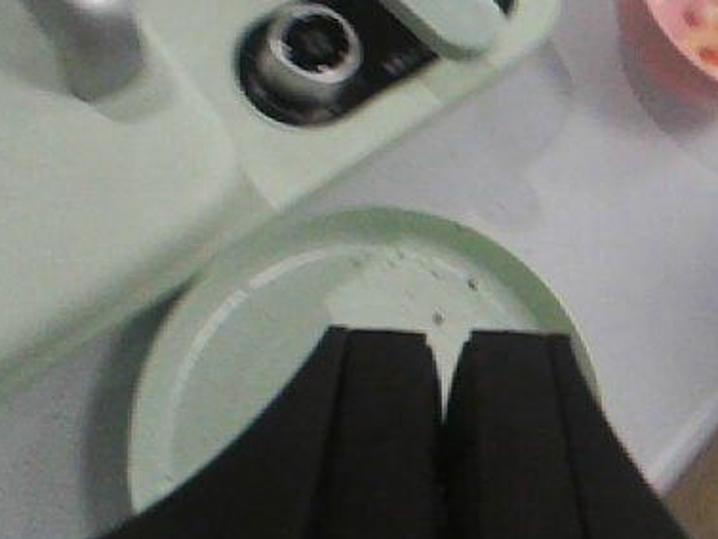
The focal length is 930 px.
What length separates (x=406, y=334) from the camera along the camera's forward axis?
11.1cm

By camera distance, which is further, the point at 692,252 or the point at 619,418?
the point at 692,252

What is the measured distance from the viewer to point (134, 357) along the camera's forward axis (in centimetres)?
36.7

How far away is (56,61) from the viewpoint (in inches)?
10.92

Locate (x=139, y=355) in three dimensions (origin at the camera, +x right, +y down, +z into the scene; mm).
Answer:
(-82, 32, 368)

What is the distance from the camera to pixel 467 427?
98 millimetres

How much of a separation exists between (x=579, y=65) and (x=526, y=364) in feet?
1.283

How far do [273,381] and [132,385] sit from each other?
0.052 meters

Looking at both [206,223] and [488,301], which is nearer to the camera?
[206,223]

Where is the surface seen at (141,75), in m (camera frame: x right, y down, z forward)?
(-0.064, -0.058, 0.280)

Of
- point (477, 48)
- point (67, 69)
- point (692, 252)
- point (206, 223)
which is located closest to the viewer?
point (67, 69)

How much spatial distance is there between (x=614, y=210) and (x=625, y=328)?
59mm

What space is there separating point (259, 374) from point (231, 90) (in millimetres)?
110

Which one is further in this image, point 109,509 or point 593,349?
point 593,349

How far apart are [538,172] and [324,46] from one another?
0.481 ft

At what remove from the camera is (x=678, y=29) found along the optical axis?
47.8 cm

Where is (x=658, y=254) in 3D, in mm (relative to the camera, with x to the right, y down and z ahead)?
(145, -7, 444)

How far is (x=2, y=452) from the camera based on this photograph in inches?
13.67

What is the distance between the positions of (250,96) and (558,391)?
259 mm

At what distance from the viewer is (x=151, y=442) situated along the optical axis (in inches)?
13.75

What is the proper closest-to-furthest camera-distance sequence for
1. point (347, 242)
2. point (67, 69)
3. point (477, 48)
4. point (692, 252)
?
point (67, 69), point (477, 48), point (347, 242), point (692, 252)

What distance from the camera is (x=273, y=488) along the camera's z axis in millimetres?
83

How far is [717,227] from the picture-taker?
0.458 m
